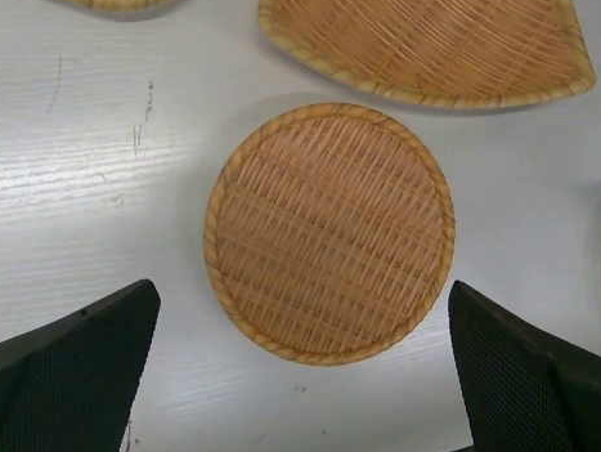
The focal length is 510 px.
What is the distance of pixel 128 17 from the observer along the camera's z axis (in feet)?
1.038

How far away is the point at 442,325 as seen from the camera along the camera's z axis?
1.278ft

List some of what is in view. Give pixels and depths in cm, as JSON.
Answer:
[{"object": "worktop", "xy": [37, 177], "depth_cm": 31.2}, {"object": "round orange plate", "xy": [330, 232], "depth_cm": 34.8}, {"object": "triangle plate", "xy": [424, 3], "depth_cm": 35.1}]

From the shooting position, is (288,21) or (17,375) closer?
(17,375)

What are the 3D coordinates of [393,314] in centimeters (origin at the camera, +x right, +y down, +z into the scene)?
(6.7, 6.4, 36.3)

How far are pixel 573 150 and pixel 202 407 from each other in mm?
352

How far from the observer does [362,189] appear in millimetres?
350

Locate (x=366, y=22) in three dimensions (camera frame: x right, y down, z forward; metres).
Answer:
(0.044, -0.136, 0.338)

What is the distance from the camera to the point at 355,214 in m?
0.351

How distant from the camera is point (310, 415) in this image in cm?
37.0

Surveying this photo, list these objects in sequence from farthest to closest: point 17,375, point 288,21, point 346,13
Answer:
point 346,13, point 288,21, point 17,375

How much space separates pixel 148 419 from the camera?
342 millimetres

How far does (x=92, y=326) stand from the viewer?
0.353 feet

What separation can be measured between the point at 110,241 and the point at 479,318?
266mm

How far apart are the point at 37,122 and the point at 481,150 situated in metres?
0.307

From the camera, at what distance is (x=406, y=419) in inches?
15.34

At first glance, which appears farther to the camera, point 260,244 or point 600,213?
point 600,213

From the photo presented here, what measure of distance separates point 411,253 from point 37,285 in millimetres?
247
